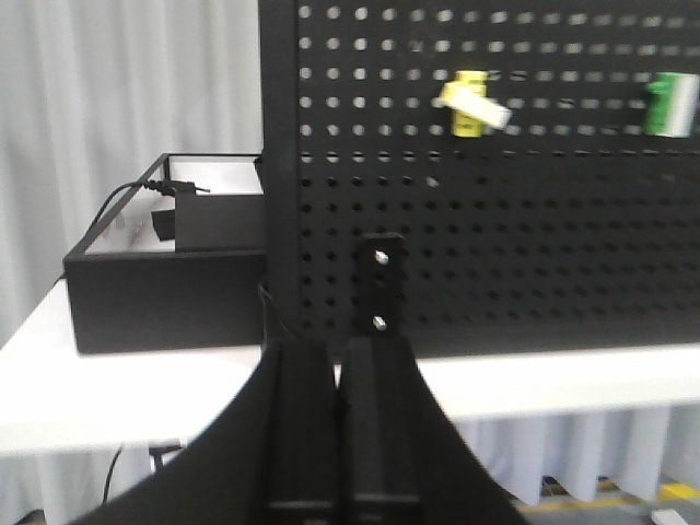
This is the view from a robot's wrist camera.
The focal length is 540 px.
is the smooth white desk located at (131, 393) further away than 0.2 m from cam
(Y/N) Y
is the surface at (421, 341) further away than 0.73 m from cam
(Y/N) N
is the surface at (33, 381) further away than 0.19 m from cam
(Y/N) Y
is the surface at (42, 276) further away than 2 m from cam
(Y/N) N
is the surface at (181, 102) further away than 1.6 m from cam
(Y/N) N
